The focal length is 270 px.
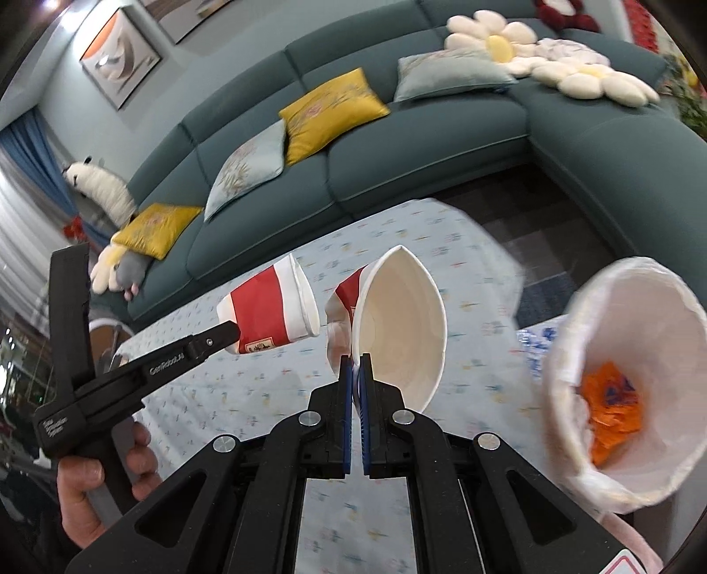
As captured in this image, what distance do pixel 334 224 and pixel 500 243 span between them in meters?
0.573

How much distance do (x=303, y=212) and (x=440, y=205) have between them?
0.545 metres

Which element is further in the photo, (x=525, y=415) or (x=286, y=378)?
(x=286, y=378)

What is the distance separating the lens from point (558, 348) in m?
0.197

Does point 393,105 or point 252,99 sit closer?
point 393,105

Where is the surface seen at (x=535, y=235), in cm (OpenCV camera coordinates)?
(62.0, -21.5, 78.1)

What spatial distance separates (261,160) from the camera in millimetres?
918

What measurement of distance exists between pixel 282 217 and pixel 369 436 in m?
0.879

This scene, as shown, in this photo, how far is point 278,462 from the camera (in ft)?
0.197

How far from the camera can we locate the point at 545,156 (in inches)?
22.60

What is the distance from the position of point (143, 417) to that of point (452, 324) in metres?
0.684

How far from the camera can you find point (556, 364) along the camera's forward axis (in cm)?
18.8

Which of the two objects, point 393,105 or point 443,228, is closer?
point 443,228

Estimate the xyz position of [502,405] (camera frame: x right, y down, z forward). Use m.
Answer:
(0.140, 0.103, 0.220)

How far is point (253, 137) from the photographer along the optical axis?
1.132 m

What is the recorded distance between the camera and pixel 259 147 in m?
0.950

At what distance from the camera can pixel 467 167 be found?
0.749 meters
